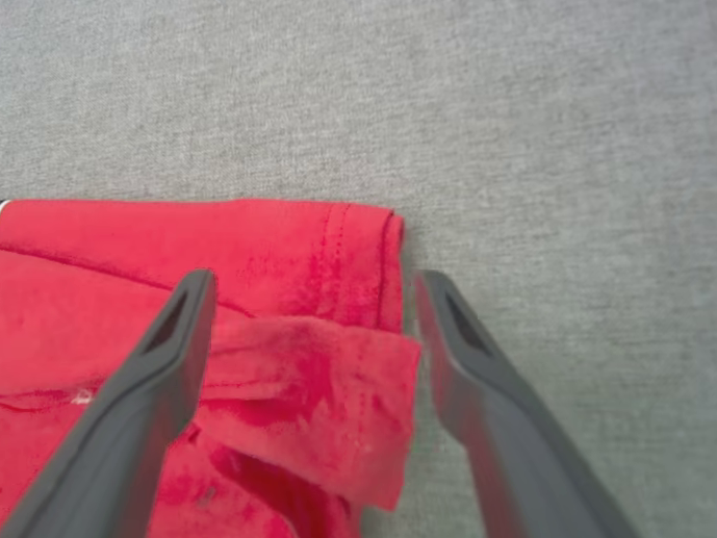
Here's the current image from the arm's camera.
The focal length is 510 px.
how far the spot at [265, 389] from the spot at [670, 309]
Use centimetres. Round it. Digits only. 10
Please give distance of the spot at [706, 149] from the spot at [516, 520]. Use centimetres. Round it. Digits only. 12
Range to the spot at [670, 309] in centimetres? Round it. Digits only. 13
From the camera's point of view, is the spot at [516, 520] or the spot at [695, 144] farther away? spot at [695, 144]
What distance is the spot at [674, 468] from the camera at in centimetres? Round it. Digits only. 12
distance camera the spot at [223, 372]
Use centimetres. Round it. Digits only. 14
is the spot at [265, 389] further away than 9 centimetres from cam yes
